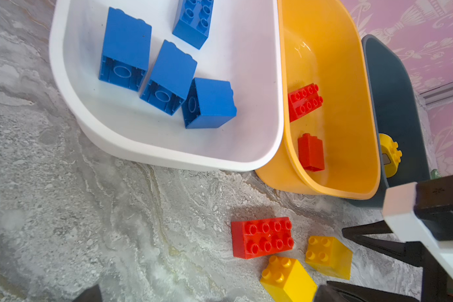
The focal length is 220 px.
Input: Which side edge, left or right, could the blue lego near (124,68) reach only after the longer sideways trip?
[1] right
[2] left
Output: 1
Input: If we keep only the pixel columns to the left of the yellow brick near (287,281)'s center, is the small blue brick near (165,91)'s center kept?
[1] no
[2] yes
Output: 2
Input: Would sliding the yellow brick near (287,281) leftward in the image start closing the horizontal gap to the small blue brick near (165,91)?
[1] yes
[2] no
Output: 1
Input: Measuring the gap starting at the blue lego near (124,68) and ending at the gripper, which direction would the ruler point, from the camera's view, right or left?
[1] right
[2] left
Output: 1
